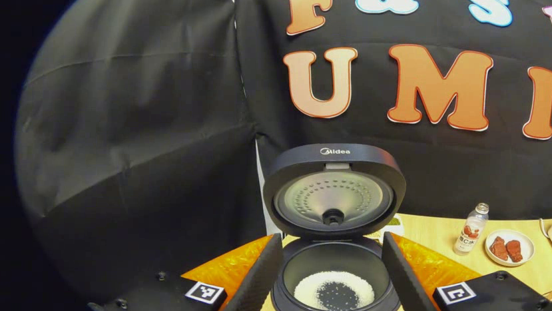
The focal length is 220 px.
From the camera, the surface at [482, 187] is more distant than the surface at [280, 162] by 151 millimeters.
The rice cooker seen at [333, 228] has a depth from the camera of 396 millimeters.
The distance between the camera and the surface at [224, 131] comes out to 948 millimeters.
Judging by eye, the surface at [503, 126] is 352 millimeters from the camera.
